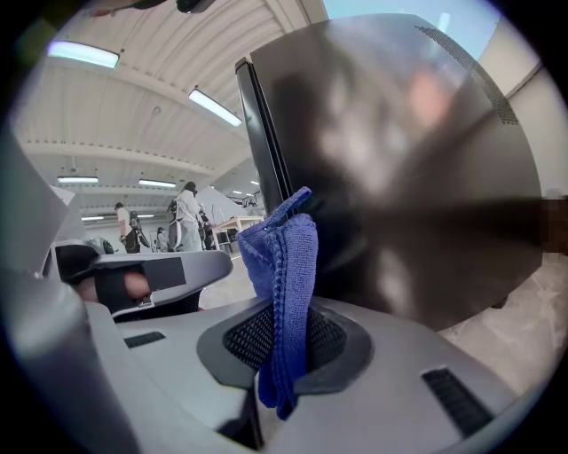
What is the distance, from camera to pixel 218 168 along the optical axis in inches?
165.27

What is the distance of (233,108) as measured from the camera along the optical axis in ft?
7.177

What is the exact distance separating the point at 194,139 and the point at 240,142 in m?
1.267

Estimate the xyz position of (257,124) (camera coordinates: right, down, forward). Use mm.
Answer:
(-34, -117, 127)

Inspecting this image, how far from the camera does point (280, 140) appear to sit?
119 mm

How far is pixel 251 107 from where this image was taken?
130 mm

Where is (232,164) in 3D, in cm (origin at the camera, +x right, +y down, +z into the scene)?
(-184.7, -213.2, 401.0)

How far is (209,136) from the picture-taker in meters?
2.732

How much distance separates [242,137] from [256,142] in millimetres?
3780

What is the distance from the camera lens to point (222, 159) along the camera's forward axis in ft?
12.597

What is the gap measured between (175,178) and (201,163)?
3.802 feet

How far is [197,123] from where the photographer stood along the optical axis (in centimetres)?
219.8

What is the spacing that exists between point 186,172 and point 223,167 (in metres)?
1.245

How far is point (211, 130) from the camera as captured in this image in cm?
257.8

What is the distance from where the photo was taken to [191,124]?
214.2 centimetres

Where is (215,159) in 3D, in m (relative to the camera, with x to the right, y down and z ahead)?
(-2.324, -2.230, 3.707)
